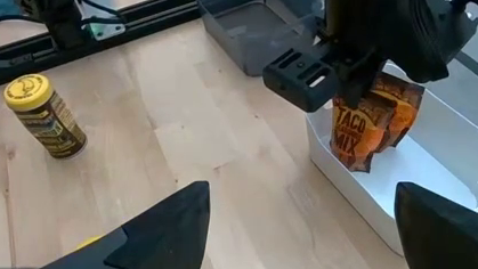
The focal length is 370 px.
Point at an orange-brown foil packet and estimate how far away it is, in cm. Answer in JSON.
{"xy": [371, 128], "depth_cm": 37.9}
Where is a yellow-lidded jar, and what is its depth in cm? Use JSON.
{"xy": [33, 100], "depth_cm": 40.2}
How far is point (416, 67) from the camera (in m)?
0.264
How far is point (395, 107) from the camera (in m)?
0.357
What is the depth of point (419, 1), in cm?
24.2
